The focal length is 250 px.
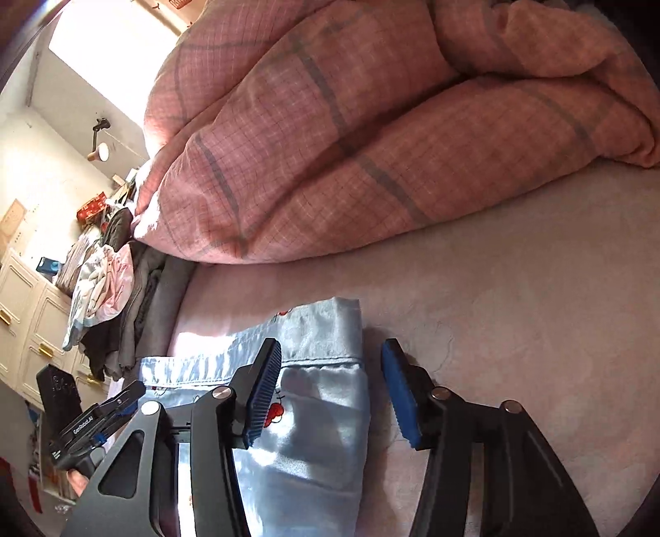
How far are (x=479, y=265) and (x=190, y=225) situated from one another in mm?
246

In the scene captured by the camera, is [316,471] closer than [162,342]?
Yes

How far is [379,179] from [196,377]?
0.22 meters

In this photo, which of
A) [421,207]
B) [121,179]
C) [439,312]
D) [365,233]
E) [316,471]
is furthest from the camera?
[121,179]

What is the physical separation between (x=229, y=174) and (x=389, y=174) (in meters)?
0.13

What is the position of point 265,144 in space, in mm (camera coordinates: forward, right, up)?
(163, -46, 97)

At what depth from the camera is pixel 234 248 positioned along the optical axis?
0.673 feet

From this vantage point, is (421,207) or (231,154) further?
(231,154)

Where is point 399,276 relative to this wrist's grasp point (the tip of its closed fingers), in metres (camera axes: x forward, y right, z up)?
(0.013, 0.039, 0.038)

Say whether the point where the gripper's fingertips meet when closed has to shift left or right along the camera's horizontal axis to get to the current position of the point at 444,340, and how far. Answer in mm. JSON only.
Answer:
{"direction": "right", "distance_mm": 52}

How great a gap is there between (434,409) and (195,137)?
9.78 inches

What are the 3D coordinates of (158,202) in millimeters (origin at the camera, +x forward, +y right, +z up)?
(239, -201, 89)

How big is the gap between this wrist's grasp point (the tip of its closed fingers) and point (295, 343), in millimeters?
20

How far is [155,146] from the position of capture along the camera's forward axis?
0.935 feet

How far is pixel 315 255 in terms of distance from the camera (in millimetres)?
187

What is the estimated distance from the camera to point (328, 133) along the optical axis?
15.1 cm

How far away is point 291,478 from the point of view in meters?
0.09

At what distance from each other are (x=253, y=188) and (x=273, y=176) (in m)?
0.02

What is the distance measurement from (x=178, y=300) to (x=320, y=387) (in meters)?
0.34

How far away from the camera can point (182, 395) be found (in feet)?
0.64

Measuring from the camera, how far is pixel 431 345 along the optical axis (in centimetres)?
11.0

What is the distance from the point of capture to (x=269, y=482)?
9.3 cm

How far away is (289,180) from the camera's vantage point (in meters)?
0.17

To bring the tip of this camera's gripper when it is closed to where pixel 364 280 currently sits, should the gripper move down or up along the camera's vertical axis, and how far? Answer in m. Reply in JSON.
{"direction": "up", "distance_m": 0.035}

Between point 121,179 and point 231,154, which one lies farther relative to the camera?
point 121,179

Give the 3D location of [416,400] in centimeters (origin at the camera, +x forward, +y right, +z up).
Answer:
(7.4, 2.9, -4.0)

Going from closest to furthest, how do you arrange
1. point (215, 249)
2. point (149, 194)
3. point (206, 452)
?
point (206, 452)
point (215, 249)
point (149, 194)
